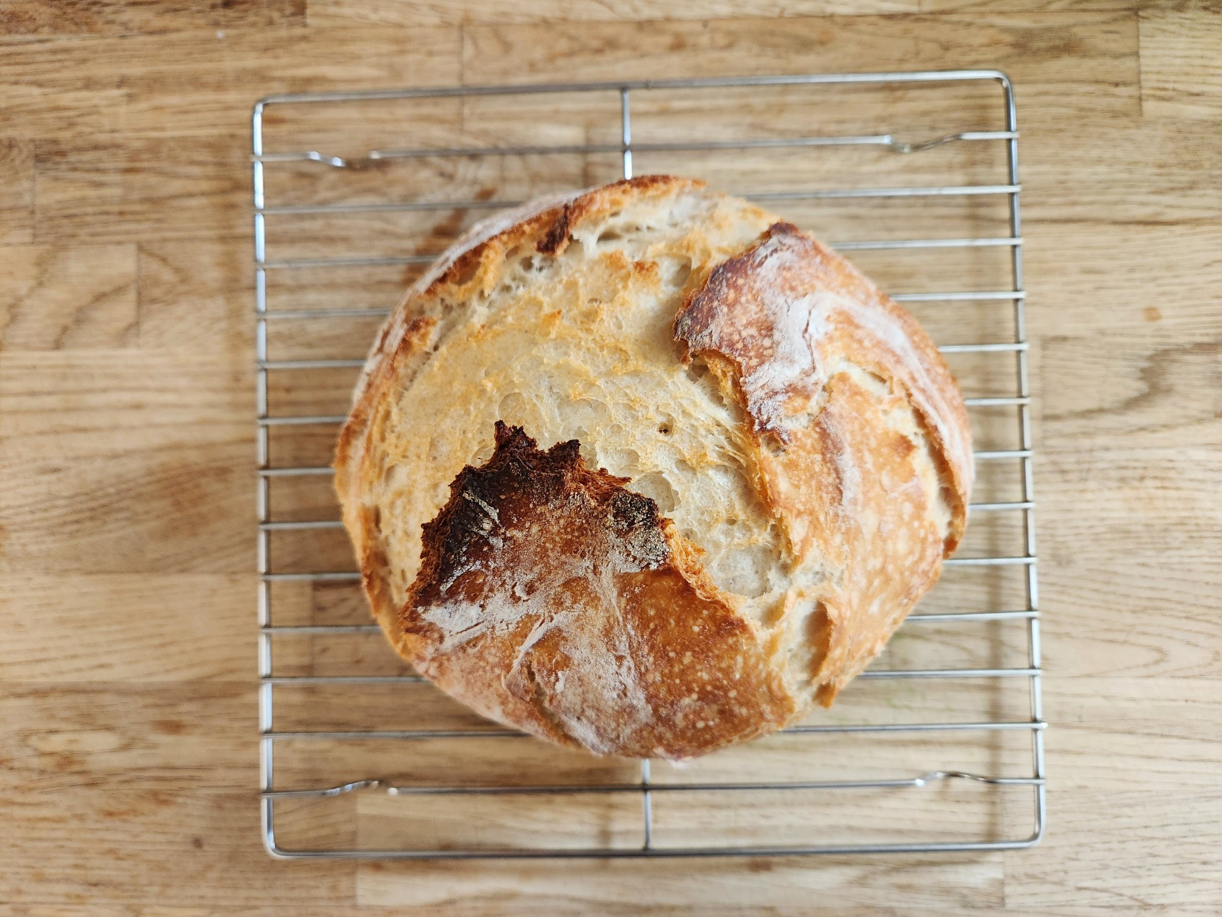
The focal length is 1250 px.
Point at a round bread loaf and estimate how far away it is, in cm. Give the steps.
Position in the image: (647, 469)
Endpoints: (335, 479), (970, 460)
Apparent size = sqrt((970 - 335)^2 + (479 - 460)^2) = 635 px
True size ≈ 21.6 cm
Distance from the camera = focal length * true size / apparent size = 1250 * 21.6 / 635 = 42.5 cm
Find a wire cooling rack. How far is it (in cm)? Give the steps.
Position in the image: (528, 780)
Endpoints: (577, 89), (705, 853)
Apparent size = sqrt((705 - 577)^2 + (853 - 89)^2) = 775 px
True size ≈ 32.5 cm
Distance from the camera = focal length * true size / apparent size = 1250 * 32.5 / 775 = 52.4 cm
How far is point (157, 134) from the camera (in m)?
0.534
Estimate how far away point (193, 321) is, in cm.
53.2
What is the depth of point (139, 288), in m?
0.534
